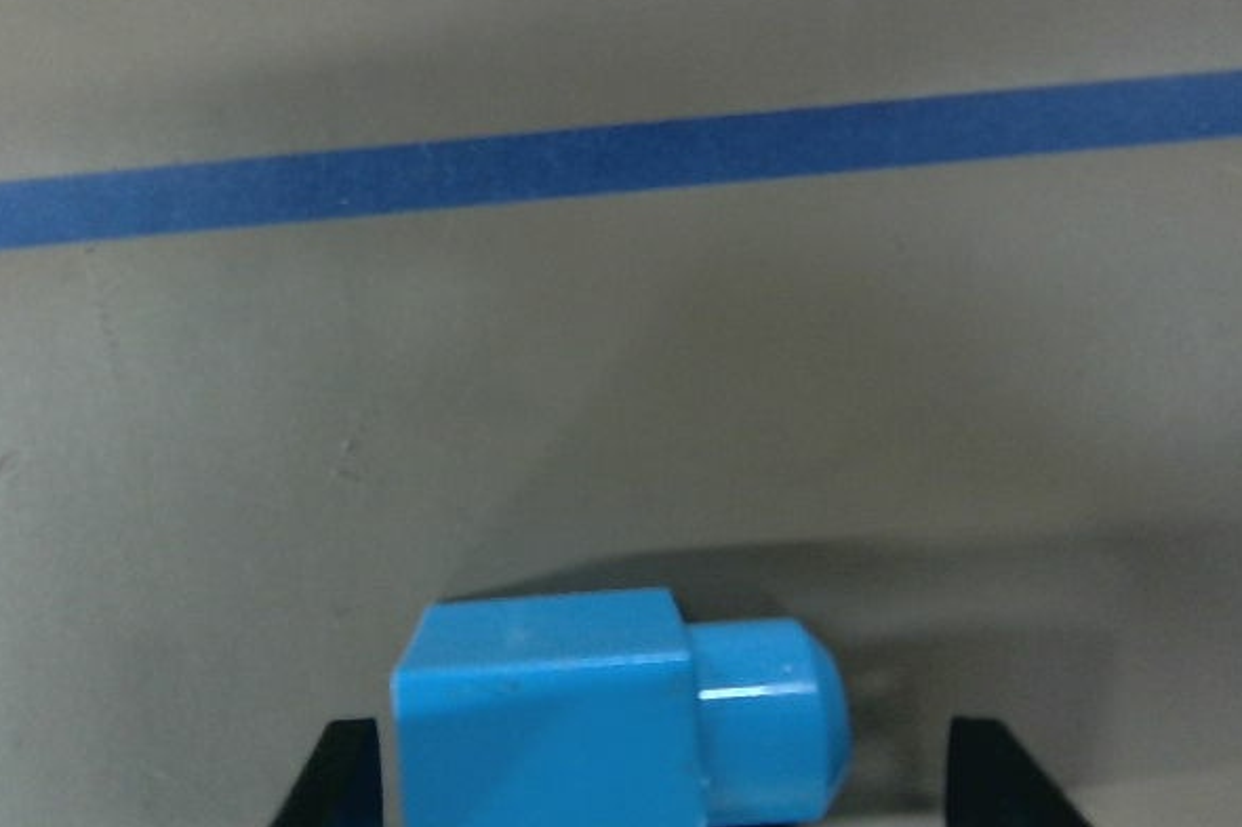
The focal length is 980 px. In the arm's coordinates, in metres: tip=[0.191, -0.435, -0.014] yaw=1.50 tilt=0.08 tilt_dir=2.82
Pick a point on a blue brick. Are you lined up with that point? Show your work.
Blue brick: pixel (550, 748)
Spot straight below the gripper: (672, 743)
Gap right in the picture ≈ -0.018 m
Gap up in the picture ≈ 0.015 m
Picture right, in the arm's axes = (cos(yaw), sin(yaw)) = (cos(1.50), sin(1.50)) = (0.071, 0.997)
Picture up, in the arm's axes = (-sin(yaw), cos(yaw)) = (-0.997, 0.071)
Move = gap right · picture right + gap up · picture up = -0.018 · (0.071, 0.997) + 0.015 · (-0.997, 0.071) = (-0.016, -0.017) m
Target = tip + move = (0.191, -0.435) + (-0.016, -0.017) = (0.175, -0.452) m
Distance to move = √((-0.016)² + (-0.017)²) = 0.023 m
Lined up (within 0.02 m)? 0.023 ≥ 0.02, so no
